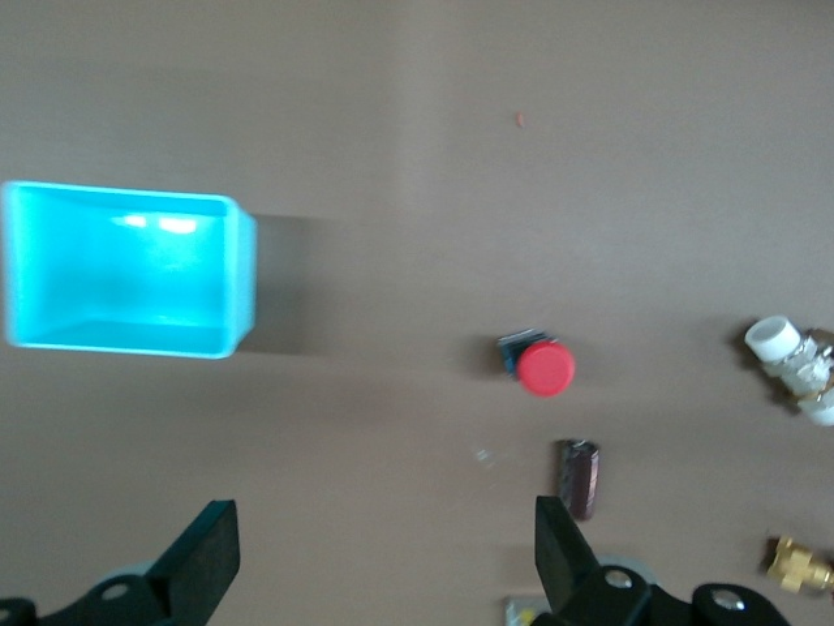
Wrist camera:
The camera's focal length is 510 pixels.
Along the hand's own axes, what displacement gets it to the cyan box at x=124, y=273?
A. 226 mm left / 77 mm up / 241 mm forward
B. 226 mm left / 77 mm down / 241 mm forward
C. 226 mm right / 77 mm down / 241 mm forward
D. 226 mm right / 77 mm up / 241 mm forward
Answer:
A
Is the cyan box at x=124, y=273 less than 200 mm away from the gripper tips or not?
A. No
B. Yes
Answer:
A
